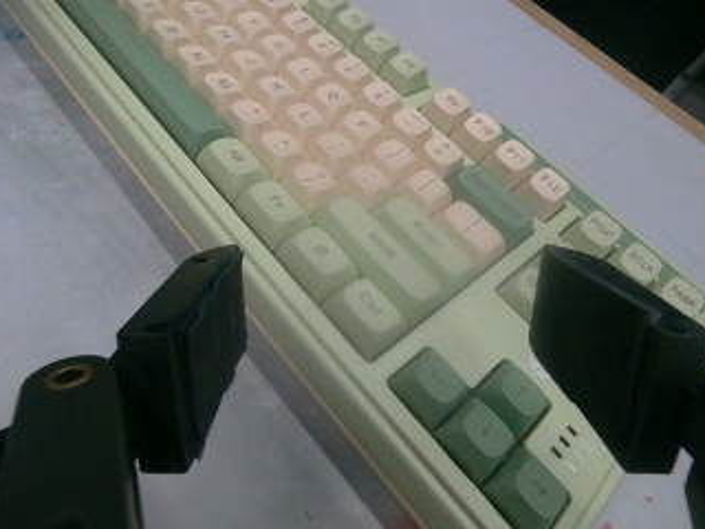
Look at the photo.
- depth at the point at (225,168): 16 cm
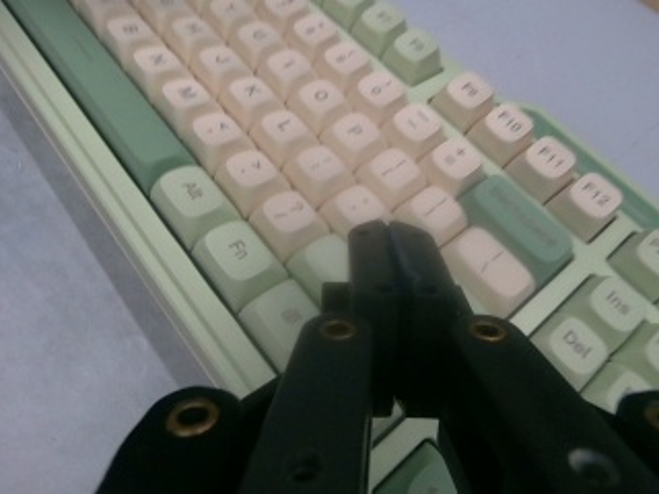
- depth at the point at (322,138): 15 cm
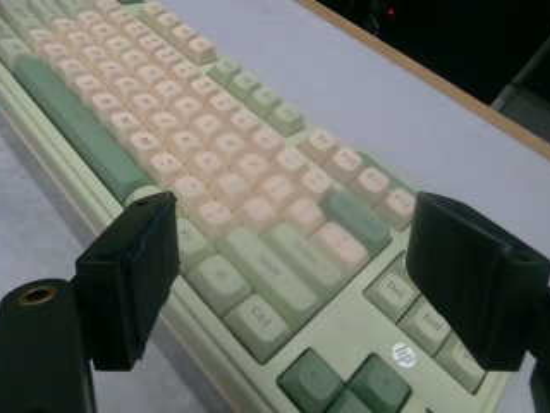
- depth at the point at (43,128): 19 cm
